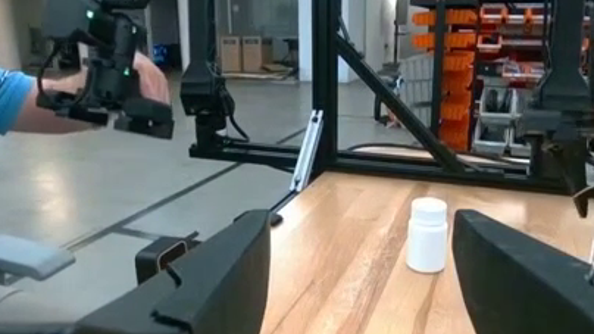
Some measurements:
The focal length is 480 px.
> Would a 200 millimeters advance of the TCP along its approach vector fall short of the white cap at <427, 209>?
yes
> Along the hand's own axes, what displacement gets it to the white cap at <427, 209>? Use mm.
In gripper coordinates, the offset from the fingertips to the white cap at <427, 209> is 103 millimeters right, 173 millimeters down and 336 millimeters forward.
